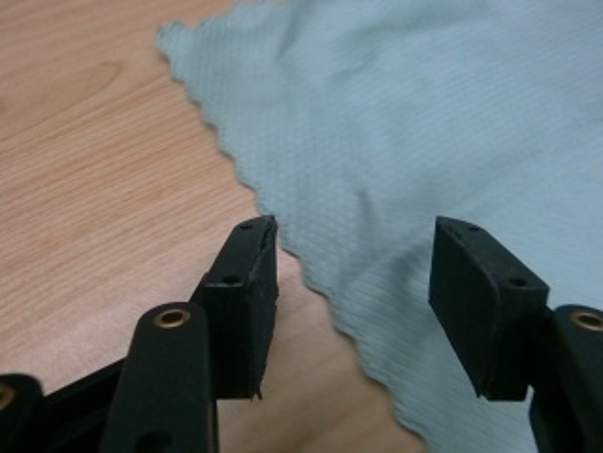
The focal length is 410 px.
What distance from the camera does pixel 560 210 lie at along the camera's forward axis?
0.415ft

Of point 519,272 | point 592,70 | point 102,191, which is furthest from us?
point 592,70

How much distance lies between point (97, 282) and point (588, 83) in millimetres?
187

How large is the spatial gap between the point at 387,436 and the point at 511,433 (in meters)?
0.030

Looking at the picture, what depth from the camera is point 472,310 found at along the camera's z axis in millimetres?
76

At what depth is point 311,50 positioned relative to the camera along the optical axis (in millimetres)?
163

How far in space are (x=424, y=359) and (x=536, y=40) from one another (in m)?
0.144

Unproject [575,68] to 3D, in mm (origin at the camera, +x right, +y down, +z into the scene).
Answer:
(109, -63, 158)

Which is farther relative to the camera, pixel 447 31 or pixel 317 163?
pixel 447 31

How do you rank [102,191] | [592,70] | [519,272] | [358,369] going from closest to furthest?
[519,272]
[358,369]
[102,191]
[592,70]

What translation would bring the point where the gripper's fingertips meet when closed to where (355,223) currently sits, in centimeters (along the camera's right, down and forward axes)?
(0.3, -0.8, 1.2)

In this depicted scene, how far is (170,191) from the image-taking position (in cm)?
13.1

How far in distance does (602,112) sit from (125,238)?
0.172 metres

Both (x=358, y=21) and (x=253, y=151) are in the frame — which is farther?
(x=358, y=21)

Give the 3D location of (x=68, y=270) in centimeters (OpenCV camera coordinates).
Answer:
(-6.6, 1.3, 11.8)

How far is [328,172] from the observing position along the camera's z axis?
0.134 metres

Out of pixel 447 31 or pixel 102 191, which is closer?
pixel 102 191

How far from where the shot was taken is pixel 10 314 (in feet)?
0.366

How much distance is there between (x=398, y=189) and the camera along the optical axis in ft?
0.428

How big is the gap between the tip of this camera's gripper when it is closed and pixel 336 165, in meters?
0.036

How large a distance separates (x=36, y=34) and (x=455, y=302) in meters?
0.187

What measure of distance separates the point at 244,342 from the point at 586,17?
203 millimetres

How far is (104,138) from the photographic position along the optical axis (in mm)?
141

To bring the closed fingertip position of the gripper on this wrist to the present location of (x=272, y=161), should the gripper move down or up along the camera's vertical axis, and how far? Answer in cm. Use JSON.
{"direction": "up", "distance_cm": 2.9}

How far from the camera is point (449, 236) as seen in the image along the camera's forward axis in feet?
0.285

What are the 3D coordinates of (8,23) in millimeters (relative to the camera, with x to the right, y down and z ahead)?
(-120, -83, 171)

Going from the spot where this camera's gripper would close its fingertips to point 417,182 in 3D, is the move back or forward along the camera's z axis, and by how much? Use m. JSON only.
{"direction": "forward", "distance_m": 0.019}
